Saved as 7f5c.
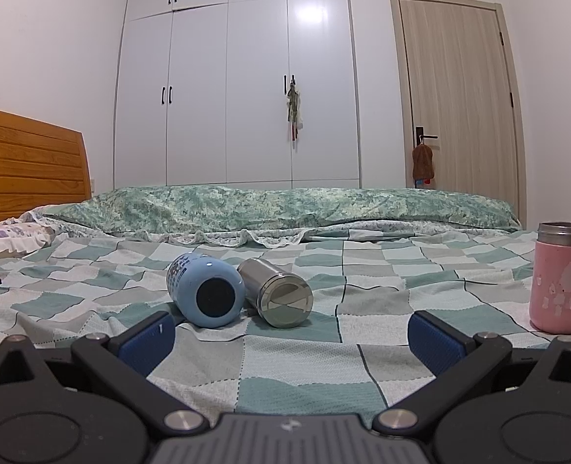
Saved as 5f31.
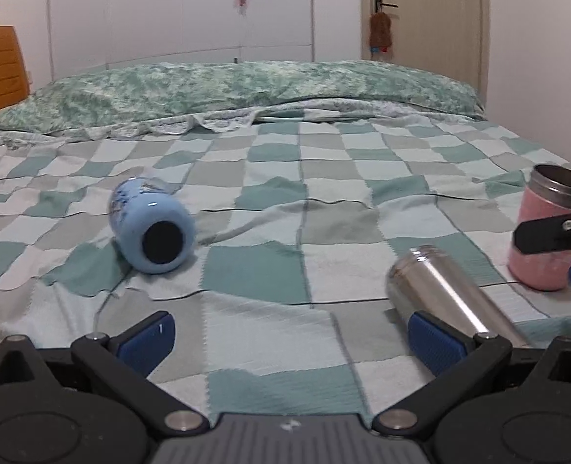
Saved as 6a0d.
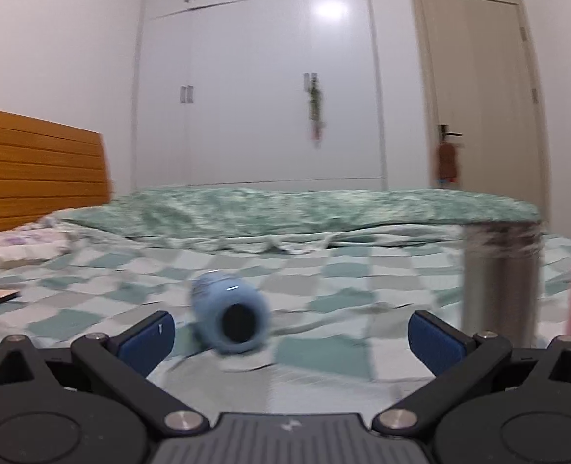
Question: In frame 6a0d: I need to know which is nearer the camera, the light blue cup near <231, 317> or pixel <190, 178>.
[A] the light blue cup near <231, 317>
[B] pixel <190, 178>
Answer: A

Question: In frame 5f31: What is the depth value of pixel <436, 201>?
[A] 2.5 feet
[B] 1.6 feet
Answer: B

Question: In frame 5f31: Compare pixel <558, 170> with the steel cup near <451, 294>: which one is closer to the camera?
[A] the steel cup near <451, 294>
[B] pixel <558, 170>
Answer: A

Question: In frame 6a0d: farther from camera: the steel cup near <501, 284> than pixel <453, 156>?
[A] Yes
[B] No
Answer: B

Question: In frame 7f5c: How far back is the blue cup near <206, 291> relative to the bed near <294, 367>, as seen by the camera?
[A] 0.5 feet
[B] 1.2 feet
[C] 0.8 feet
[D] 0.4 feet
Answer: D

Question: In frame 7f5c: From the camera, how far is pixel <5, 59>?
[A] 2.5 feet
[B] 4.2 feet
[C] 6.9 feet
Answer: B

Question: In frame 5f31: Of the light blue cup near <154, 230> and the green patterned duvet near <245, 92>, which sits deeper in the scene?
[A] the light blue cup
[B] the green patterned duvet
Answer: B

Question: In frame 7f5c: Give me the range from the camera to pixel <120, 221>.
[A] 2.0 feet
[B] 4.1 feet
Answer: B

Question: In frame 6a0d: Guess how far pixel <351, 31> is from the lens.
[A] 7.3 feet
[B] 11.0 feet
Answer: A

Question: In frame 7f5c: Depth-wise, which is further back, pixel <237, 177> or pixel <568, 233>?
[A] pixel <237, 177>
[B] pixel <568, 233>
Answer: A

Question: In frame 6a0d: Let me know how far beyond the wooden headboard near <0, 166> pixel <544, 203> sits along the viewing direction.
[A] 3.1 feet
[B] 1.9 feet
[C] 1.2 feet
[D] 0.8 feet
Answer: A

